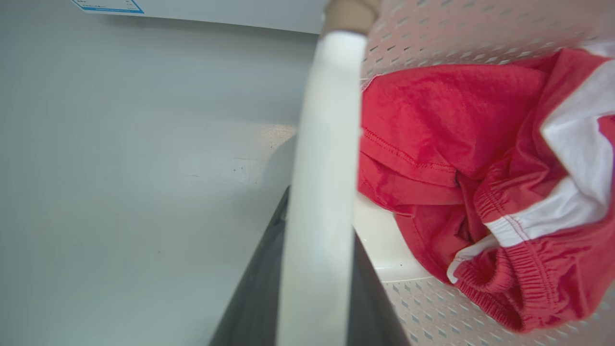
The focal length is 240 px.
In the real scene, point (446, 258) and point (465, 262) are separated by 1.6 centimeters, point to point.
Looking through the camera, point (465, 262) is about 18.0 centimeters away.
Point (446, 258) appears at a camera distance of 19.4 centimeters.
